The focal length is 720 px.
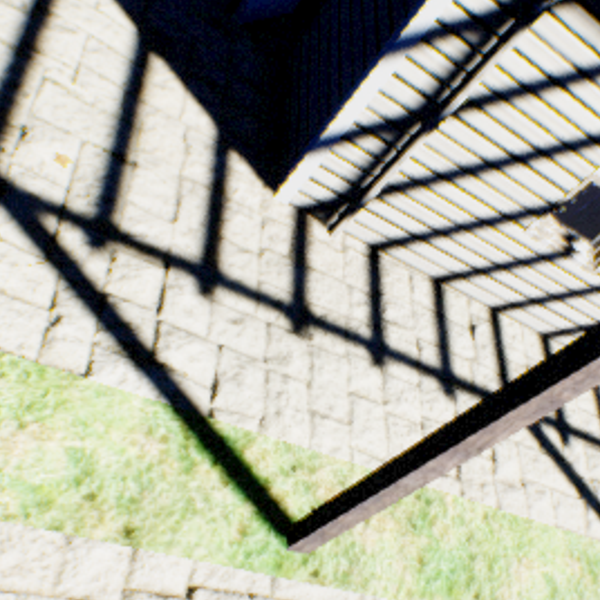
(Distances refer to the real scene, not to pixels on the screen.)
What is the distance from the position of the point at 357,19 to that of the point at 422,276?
2.34 meters

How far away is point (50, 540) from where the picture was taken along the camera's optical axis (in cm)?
382

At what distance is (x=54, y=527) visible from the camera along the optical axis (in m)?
3.89

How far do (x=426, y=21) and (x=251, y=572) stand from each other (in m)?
3.92

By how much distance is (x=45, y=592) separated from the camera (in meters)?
3.66

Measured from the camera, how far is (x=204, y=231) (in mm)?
5835

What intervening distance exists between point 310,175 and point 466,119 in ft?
4.51

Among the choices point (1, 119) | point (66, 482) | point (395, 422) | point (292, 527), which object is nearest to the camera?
point (66, 482)

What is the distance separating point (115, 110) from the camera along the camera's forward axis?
6062mm

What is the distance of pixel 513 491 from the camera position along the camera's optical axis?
6099 millimetres

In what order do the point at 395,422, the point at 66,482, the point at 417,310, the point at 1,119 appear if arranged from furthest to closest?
the point at 417,310
the point at 395,422
the point at 1,119
the point at 66,482

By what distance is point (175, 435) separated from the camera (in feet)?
15.2

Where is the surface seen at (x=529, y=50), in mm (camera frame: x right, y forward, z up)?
(1702, 5423, 1771)

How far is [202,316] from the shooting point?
532 centimetres

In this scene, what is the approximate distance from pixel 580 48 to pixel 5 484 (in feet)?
15.8

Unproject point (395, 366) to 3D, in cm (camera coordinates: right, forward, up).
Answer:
(85, 618, -61)

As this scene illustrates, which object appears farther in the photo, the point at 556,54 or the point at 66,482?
the point at 556,54

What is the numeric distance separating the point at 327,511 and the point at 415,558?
1.22 metres

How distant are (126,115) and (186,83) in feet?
2.92

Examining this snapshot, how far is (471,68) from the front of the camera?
18.2 ft

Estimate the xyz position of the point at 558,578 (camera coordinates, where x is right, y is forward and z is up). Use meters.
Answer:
(2.27, 5.78, -2.44)

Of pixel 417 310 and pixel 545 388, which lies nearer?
pixel 545 388

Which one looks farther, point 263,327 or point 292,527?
point 263,327
